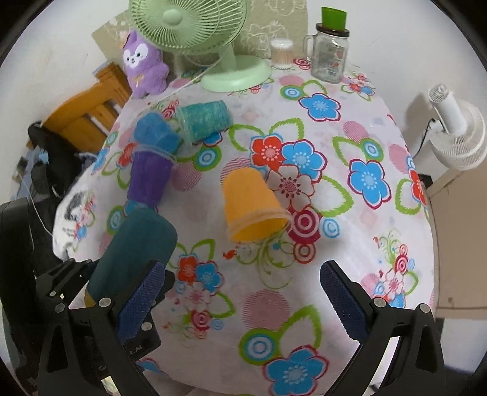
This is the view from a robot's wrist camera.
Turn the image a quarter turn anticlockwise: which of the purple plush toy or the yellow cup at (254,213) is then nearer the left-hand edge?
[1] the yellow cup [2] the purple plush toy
2
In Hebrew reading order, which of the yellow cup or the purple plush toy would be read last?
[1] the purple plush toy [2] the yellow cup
1
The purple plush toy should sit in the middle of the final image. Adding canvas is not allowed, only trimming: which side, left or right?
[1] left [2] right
2
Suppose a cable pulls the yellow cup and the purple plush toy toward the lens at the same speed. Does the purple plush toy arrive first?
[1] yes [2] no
2
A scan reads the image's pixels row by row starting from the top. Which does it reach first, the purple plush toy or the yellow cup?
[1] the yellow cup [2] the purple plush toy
2
